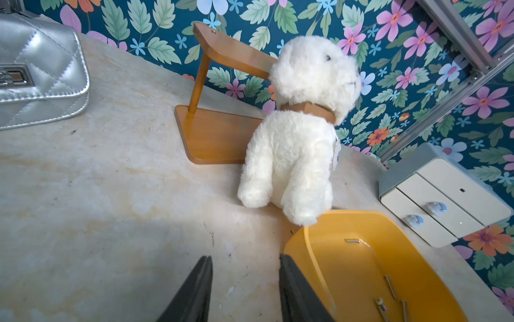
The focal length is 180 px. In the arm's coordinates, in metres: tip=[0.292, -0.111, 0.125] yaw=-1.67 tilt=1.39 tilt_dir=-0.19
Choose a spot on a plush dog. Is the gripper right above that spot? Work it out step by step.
Plush dog: pixel (293, 145)
Where the gripper would land: (191, 318)
Error right in the image ~ 0.062 m
Error up in the image ~ 0.145 m
Image right, in the arm's axes = (cos(yaw), sin(yaw)) = (cos(-1.67), sin(-1.67)) = (-0.099, -0.995)
Image up, in the arm's axes = (-sin(yaw), cos(yaw)) = (0.995, -0.099)
Move = error right * image right + error up * image up = 0.062 * (-0.099, -0.995) + 0.145 * (0.995, -0.099) = (0.138, -0.076) m
Target = tip + move = (0.292, -0.111) + (0.138, -0.076) = (0.430, -0.187) m
Distance to move = sqrt(0.138**2 + (-0.076)**2) = 0.158 m
Lined up (within 0.02 m)? 0.158 >= 0.02, so no
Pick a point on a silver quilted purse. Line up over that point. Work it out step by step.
Silver quilted purse: pixel (43, 69)
Where the gripper would land: (191, 318)
Error right in the image ~ -0.214 m
Error up in the image ~ 0.159 m
Image right, in the arm's axes = (cos(yaw), sin(yaw)) = (cos(-1.67), sin(-1.67)) = (-0.099, -0.995)
Image up, in the arm's axes = (-sin(yaw), cos(yaw)) = (0.995, -0.099)
Move = error right * image right + error up * image up = -0.214 * (-0.099, -0.995) + 0.159 * (0.995, -0.099) = (0.179, 0.197) m
Target = tip + move = (0.292, -0.111) + (0.179, 0.197) = (0.471, 0.086) m
Distance to move = sqrt(0.179**2 + 0.197**2) = 0.266 m
Already lined up (within 0.02 m)? 0.266 >= 0.02, so no
